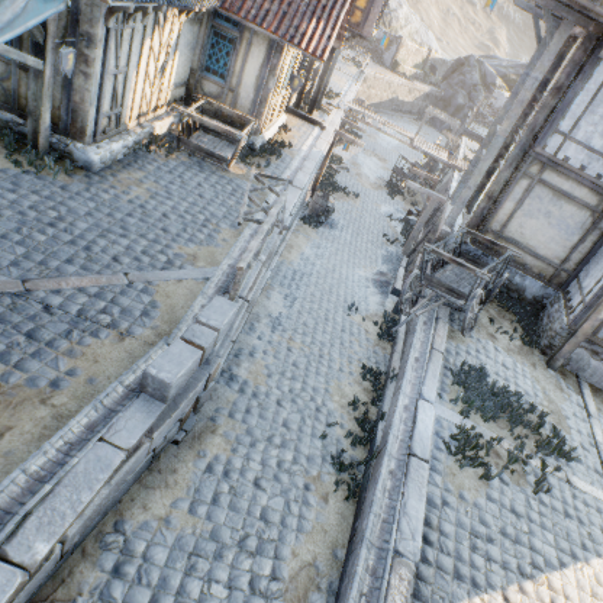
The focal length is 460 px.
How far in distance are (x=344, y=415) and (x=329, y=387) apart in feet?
2.75

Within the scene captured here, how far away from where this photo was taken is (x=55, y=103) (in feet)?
33.4

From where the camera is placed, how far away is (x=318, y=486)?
742 centimetres

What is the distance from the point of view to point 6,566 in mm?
4547

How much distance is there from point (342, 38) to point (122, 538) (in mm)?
16757

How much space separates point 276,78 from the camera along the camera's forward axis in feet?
45.9

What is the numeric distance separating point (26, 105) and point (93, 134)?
125 cm

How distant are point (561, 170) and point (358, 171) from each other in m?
17.8

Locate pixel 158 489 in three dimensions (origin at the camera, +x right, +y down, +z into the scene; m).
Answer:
(-1.82, 2.48, 6.47)

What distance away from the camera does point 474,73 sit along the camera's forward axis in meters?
49.5

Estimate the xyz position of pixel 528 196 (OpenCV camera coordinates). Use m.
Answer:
(6.14, -2.83, 11.74)

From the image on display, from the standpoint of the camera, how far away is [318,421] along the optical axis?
29.0ft

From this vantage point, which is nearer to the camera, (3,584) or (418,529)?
(3,584)

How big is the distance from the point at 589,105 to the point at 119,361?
37.6 ft

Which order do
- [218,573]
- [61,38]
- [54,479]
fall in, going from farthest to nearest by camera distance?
1. [61,38]
2. [218,573]
3. [54,479]

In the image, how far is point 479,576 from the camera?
5962mm

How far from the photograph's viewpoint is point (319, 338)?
11.7 m

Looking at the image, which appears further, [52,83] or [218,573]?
[52,83]

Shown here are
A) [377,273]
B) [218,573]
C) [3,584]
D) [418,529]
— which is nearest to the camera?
[3,584]

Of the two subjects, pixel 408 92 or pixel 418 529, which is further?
pixel 408 92

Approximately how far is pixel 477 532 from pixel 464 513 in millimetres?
302

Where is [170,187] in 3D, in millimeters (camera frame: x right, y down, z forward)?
(-2924, -2633, 11250)

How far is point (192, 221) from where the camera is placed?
10449mm
